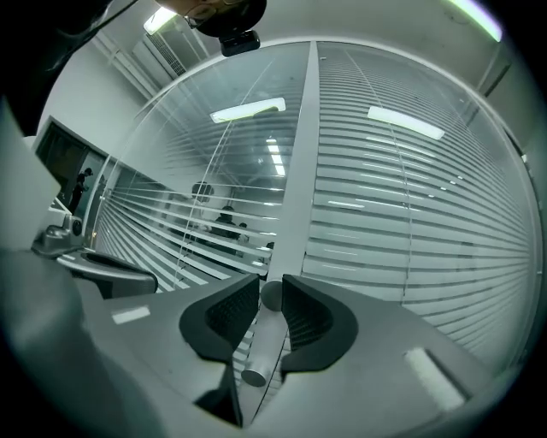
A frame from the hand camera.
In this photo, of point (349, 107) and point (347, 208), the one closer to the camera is point (347, 208).
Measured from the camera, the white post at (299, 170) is 15.9 centimeters away.
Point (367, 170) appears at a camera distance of 15.0 centimeters.
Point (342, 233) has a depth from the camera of 13.9 centimeters.
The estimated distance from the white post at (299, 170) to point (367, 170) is 9.6 centimeters.
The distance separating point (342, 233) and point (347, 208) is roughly 3.2 centimeters.
